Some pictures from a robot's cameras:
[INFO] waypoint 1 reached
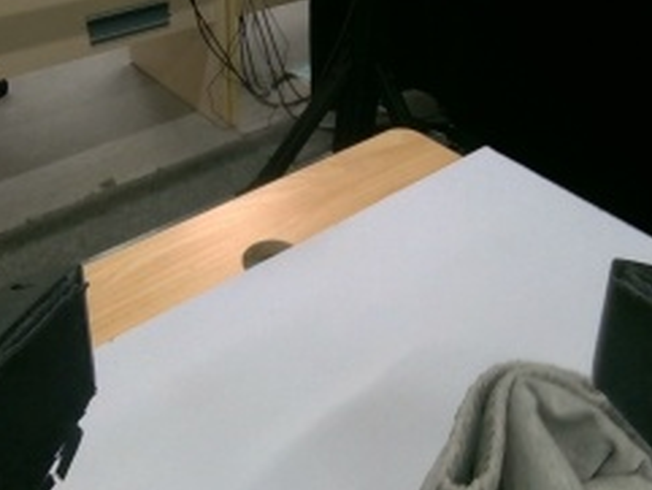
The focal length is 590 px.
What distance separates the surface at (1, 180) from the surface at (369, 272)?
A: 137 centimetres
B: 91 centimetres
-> A
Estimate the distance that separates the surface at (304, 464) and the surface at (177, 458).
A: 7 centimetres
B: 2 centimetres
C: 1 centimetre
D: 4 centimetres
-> A
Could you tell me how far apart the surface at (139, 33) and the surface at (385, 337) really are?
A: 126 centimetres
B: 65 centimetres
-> A
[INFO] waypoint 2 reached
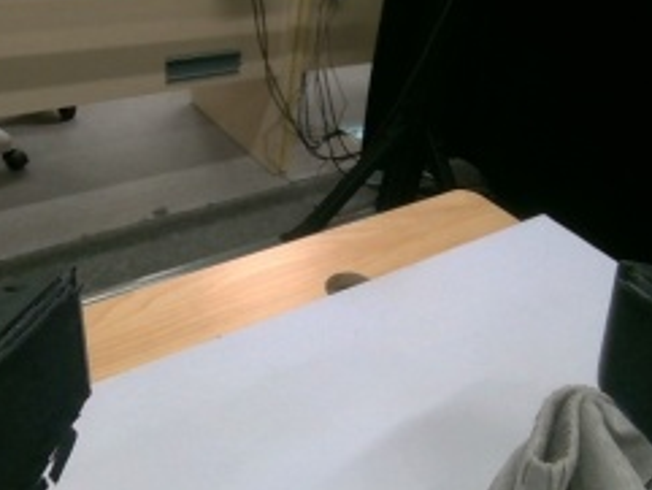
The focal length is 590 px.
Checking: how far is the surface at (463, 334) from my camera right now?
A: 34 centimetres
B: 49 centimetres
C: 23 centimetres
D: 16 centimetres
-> B
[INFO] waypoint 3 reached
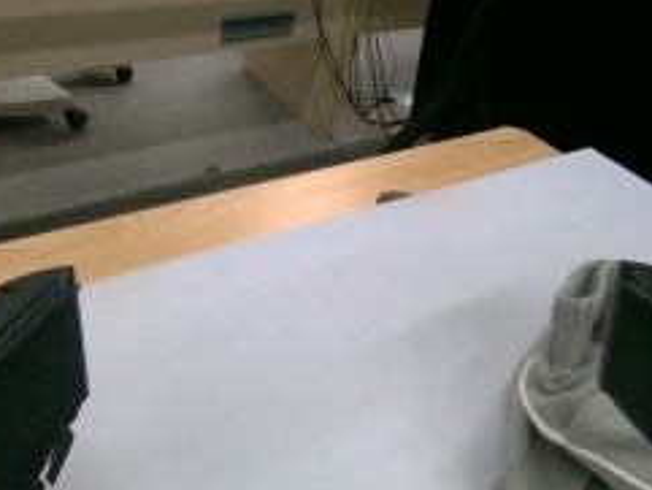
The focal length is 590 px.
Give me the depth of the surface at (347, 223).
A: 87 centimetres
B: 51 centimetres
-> B
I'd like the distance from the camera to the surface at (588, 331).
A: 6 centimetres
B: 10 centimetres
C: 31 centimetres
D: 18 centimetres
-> C
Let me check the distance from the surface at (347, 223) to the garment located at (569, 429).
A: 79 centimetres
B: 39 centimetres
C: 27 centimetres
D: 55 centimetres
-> C
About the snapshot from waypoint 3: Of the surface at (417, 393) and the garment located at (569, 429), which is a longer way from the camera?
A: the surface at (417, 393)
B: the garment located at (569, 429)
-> A
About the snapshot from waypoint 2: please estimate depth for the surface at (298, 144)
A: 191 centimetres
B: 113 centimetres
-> A
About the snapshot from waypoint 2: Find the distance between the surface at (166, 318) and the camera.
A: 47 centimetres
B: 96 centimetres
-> A
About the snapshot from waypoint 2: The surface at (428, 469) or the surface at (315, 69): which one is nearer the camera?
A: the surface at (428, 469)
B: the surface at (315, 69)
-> A
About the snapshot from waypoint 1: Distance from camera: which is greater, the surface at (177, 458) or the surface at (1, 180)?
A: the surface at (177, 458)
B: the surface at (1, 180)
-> B
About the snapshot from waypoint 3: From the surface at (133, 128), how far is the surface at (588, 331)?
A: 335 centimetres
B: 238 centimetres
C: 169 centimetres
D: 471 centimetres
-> C
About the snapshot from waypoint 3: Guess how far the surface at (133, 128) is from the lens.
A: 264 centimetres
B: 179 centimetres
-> B
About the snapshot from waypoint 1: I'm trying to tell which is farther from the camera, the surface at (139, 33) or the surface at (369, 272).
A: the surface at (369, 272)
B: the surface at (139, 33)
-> B
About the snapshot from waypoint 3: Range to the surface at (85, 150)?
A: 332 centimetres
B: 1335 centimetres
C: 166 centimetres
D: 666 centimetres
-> C
